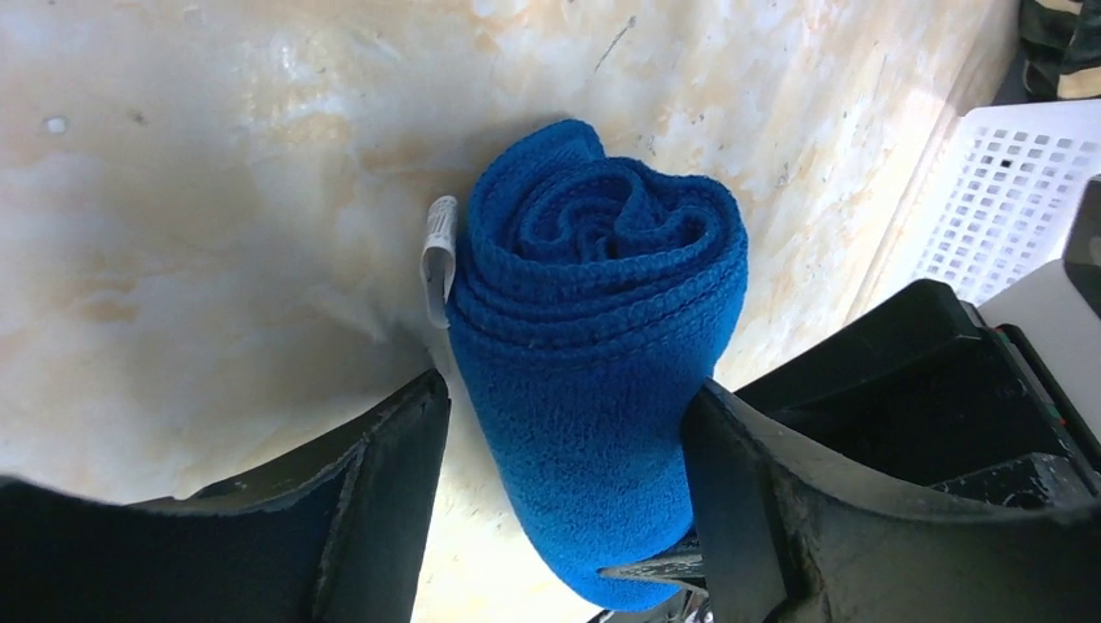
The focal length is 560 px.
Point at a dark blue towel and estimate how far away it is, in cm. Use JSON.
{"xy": [593, 308], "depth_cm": 11.0}
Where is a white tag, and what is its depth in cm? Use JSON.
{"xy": [438, 256], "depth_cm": 12.0}
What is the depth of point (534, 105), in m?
0.137
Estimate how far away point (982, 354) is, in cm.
15.2
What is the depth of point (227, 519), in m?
0.053
